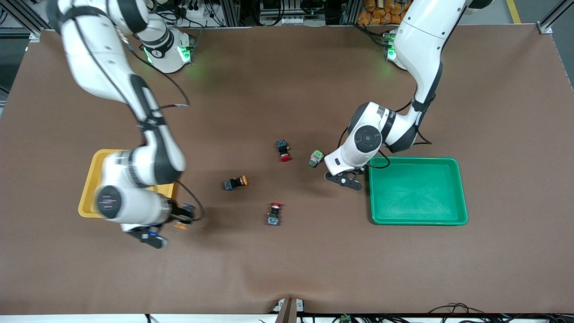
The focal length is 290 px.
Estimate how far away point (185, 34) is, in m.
1.319
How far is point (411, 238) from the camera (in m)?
1.021
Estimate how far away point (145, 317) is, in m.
0.954
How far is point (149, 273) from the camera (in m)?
0.997
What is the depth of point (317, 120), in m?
1.190
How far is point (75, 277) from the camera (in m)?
0.994
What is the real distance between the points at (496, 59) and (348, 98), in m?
0.691
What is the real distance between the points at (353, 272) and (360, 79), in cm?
78.4
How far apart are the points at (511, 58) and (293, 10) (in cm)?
139.8
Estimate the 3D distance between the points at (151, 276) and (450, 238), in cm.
104.1
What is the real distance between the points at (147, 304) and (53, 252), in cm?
39.7
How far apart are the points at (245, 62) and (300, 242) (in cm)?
80.2
